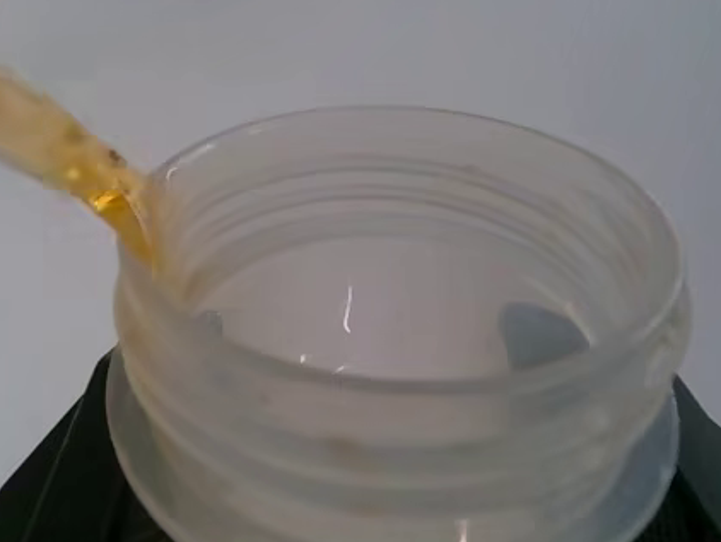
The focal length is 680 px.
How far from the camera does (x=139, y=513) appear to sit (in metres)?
0.062

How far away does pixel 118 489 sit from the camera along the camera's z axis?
0.061 metres

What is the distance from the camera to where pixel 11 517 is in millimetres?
60

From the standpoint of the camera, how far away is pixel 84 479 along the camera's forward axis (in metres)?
0.062
